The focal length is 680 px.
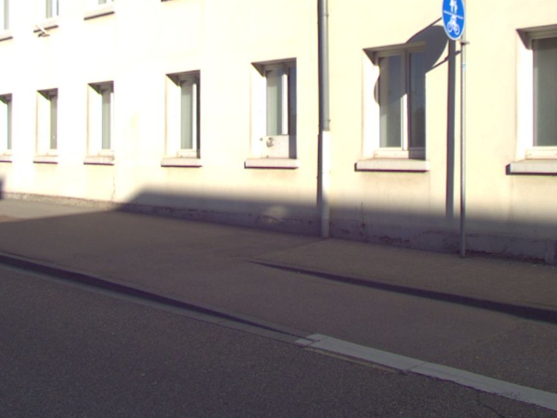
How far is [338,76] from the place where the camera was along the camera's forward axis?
967cm

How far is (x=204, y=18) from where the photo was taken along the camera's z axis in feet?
37.6

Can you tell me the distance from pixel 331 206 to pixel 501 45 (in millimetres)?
3218

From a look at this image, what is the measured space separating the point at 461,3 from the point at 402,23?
3.50 ft

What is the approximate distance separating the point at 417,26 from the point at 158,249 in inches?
177

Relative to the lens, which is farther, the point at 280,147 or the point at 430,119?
the point at 280,147

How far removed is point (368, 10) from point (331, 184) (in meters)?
2.46

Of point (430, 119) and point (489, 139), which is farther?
point (430, 119)

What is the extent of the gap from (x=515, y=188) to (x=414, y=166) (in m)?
1.34

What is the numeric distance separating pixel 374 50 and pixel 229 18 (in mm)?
2884

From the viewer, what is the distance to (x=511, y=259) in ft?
27.0

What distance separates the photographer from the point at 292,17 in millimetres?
10194

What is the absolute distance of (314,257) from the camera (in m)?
8.68

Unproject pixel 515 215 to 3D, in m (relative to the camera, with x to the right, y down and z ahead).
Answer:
(2.80, 0.06, 8.17)

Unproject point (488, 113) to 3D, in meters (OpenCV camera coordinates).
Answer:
(2.54, -1.12, 8.23)

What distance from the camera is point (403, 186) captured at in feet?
30.0

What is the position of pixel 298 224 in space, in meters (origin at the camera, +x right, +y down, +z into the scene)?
(0.30, 0.21, 10.34)

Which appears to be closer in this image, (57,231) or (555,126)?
(555,126)

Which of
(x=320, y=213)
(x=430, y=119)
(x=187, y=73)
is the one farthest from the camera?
(x=187, y=73)

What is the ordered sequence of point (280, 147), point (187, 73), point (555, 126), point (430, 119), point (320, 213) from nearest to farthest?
point (555, 126)
point (430, 119)
point (320, 213)
point (280, 147)
point (187, 73)

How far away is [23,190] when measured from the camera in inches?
634

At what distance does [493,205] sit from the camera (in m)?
8.33

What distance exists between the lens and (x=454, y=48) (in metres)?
8.49
